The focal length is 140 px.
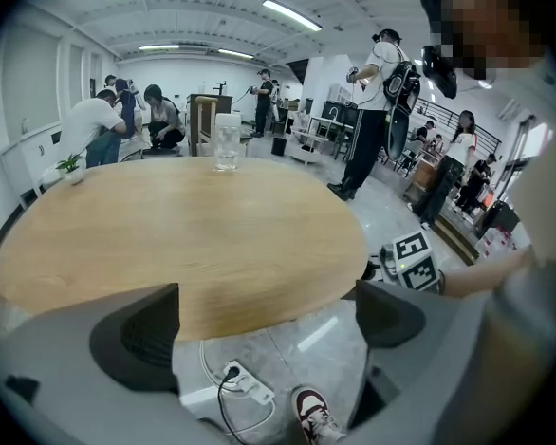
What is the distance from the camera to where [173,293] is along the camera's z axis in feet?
0.294

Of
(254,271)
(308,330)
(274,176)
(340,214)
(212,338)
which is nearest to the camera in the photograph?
(212,338)

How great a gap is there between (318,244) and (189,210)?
0.773 ft

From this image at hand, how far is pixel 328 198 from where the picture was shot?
37.4cm

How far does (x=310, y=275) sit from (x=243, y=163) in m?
0.401

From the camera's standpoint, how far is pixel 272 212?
0.279 metres

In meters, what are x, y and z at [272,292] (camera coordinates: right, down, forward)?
(-0.006, 0.084, 0.162)

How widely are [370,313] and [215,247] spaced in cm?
19.2

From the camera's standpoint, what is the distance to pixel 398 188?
2.328 metres

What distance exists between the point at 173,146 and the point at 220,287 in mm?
2274

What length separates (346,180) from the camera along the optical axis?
1417mm

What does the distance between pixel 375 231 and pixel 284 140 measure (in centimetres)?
188.0

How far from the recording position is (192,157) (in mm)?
410

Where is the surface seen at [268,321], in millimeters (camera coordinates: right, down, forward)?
(-9, 105, 137)

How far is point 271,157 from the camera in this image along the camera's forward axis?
6.731 ft

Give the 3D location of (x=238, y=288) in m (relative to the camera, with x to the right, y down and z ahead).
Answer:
(-0.045, 0.078, 0.156)

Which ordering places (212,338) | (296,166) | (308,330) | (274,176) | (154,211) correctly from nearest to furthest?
(212,338), (154,211), (274,176), (308,330), (296,166)

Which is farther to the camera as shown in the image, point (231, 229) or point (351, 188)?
point (351, 188)

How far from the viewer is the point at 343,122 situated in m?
2.942

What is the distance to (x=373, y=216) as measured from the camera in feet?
4.417

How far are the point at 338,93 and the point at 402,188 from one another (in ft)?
12.968

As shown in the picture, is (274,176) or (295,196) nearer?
(295,196)

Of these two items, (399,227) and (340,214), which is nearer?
(340,214)
